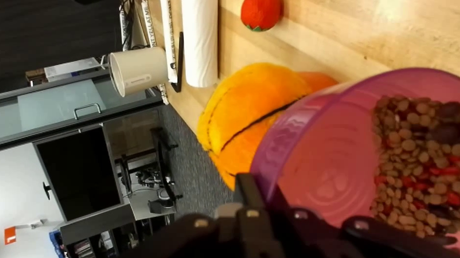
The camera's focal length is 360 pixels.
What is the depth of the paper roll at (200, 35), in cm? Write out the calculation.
Physical span ≈ 5.0 cm
Edge pixels: (184, 35), (217, 35)
Span in the image = 217 − 184 = 33 px
Distance from the camera = focal length × physical span / span in the image = 360 × 5.0 / 33 = 54.5 cm
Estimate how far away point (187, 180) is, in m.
4.535
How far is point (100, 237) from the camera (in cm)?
532.1
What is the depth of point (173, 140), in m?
4.589
